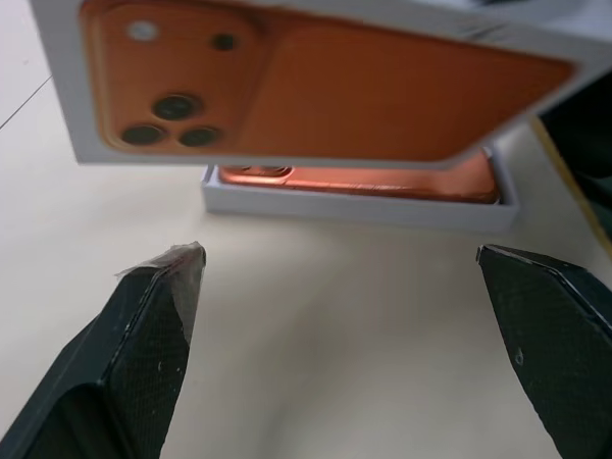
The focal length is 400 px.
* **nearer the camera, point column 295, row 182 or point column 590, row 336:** Point column 590, row 336.
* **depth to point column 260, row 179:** 22cm.
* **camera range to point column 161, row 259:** 8cm.
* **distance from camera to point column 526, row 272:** 8cm.
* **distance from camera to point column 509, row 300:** 9cm.
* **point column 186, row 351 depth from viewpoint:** 9cm.
